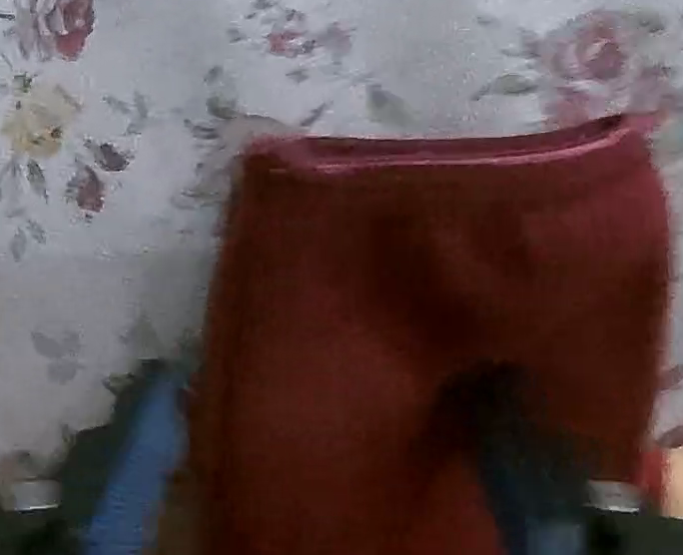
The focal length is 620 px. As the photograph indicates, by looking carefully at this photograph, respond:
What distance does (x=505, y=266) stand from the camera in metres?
0.096

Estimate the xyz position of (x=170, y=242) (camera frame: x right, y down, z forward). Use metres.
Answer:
(-0.033, -0.007, 0.115)

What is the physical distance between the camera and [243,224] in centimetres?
10.1

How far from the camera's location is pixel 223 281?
0.347 ft

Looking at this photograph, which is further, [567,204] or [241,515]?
[241,515]

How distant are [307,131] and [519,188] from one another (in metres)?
0.040

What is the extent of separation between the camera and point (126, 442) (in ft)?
0.291

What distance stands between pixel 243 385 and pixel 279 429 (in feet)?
0.034

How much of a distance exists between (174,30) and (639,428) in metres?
0.119

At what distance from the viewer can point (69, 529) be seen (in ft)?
0.230

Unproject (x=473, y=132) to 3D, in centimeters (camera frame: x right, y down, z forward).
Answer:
(2.4, -2.6, 10.8)

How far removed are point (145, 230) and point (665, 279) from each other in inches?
3.84

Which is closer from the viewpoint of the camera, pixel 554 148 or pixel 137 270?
pixel 554 148

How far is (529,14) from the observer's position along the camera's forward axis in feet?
0.336

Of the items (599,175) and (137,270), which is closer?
(599,175)

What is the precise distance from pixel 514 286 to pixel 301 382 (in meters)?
0.040

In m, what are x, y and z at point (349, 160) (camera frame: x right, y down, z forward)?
(0.001, -0.019, 0.097)

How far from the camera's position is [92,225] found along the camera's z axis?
11.5 cm

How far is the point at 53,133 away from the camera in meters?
0.110

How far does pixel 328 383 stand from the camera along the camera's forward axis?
10.5 cm
